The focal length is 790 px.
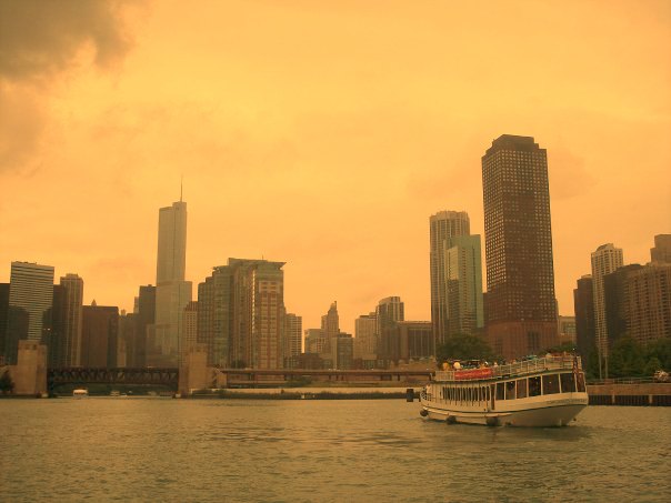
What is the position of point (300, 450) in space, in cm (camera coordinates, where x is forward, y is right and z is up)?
(6794, -300, -1706)

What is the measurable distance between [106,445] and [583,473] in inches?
1763

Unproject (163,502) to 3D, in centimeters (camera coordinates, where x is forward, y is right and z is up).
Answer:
(4200, -910, -1331)

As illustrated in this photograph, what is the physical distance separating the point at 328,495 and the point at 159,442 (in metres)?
38.5

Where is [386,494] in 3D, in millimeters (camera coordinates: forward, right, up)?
(43031, 2746, -13217)

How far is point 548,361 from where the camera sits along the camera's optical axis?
241ft

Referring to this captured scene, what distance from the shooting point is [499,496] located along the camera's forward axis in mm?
41594

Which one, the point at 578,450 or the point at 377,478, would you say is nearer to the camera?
the point at 377,478

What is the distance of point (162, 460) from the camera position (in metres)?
61.0

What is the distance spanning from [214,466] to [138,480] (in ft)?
25.1

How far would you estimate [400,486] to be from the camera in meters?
45.5

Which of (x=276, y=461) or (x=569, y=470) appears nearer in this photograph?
(x=569, y=470)

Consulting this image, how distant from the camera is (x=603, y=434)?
7319cm

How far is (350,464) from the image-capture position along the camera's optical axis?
184 feet

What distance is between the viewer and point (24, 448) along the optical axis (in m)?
71.8

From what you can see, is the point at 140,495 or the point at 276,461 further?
the point at 276,461

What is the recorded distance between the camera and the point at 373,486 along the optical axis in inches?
1800

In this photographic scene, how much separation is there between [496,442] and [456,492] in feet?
81.8

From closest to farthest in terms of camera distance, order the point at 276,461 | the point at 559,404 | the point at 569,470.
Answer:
the point at 569,470
the point at 276,461
the point at 559,404

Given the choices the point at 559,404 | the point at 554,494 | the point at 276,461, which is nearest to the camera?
the point at 554,494

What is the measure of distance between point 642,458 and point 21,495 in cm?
4079

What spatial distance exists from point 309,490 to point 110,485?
12.5m

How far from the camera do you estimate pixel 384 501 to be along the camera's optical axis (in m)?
41.2
